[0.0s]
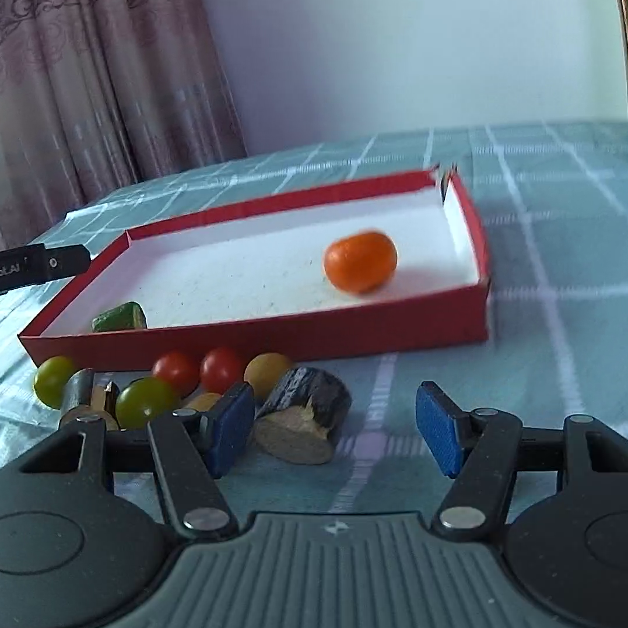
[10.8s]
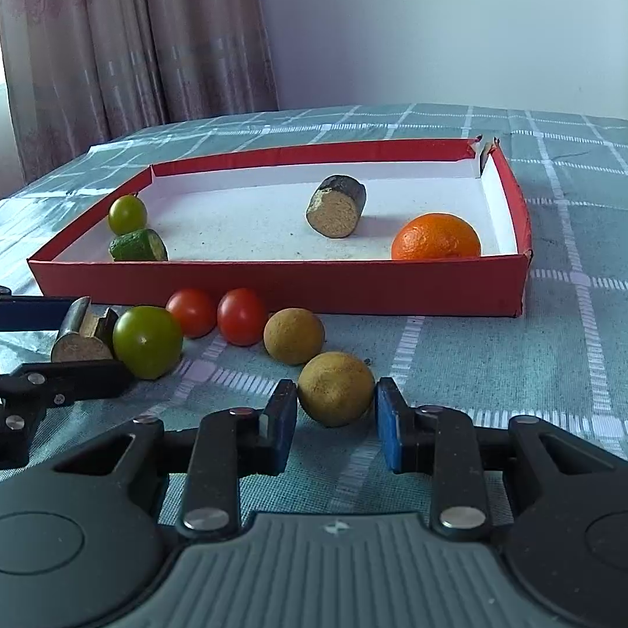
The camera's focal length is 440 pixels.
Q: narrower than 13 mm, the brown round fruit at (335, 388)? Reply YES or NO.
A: NO.
